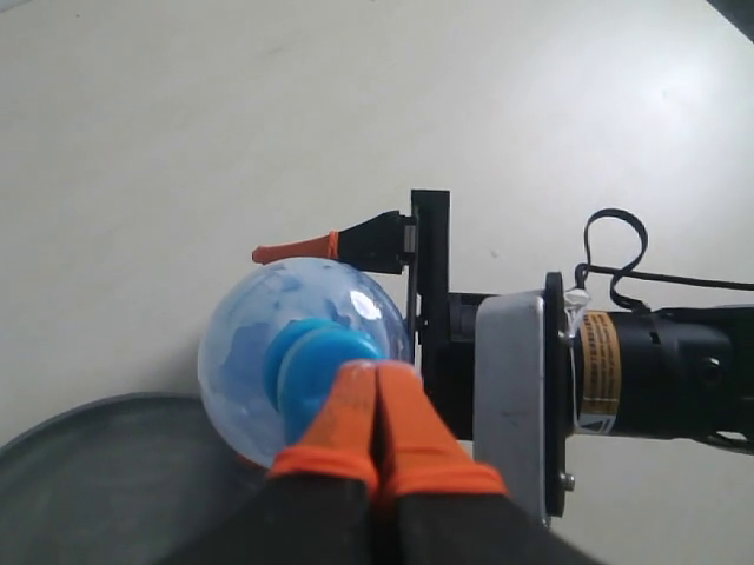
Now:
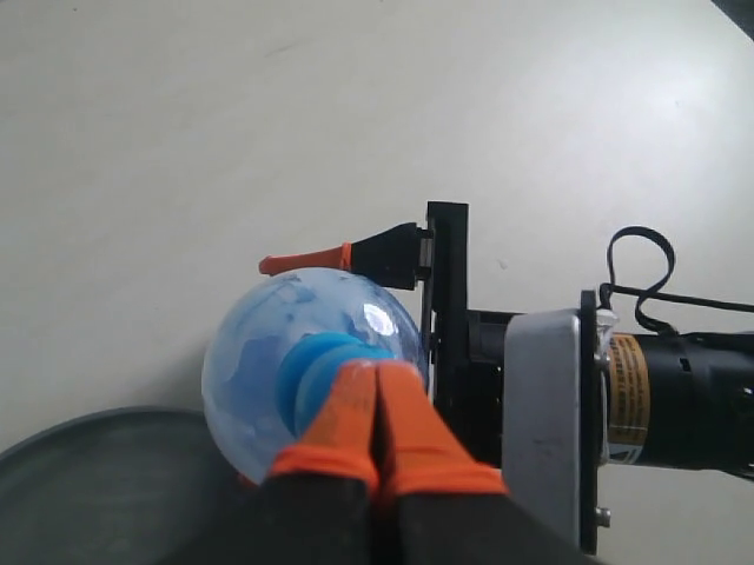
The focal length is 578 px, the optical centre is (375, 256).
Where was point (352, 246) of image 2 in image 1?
[339, 234]
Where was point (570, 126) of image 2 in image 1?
[557, 117]
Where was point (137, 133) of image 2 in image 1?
[135, 133]
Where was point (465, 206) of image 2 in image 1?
[447, 193]
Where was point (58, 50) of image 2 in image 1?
[57, 54]
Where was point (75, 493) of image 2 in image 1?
[85, 476]
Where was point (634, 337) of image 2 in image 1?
[607, 314]
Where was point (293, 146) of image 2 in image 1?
[287, 142]
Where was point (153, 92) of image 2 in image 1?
[150, 93]
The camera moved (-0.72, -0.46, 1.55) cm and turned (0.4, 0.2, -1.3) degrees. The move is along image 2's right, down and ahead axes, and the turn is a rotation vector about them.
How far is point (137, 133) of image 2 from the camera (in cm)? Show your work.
Match in image 1: (135, 133)
Lens distortion: small
Corrected for the turn = (135, 133) rotated by (-0.4, -0.2, 1.3) degrees = (136, 132)
Shift in x = 136 - 137 = -1 px, too small to triangulate
Estimated depth: about 41.6 cm
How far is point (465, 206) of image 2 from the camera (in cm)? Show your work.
Match in image 1: (447, 193)
Lens distortion: small
Corrected for the turn = (447, 193) rotated by (-0.4, -0.2, 1.3) degrees = (446, 199)
Shift in x = 446 - 465 = -19 px
Pixels from centre = 446 - 375 = 71 px
Depth = (focal length * move right - pixels from centre * move ahead) / shift = (578 * (-0.72) - 71 * 1.55) / (-19) = (-416.16 - 110.05) / (-19) = -526.21 / (-19) = 27.7 cm
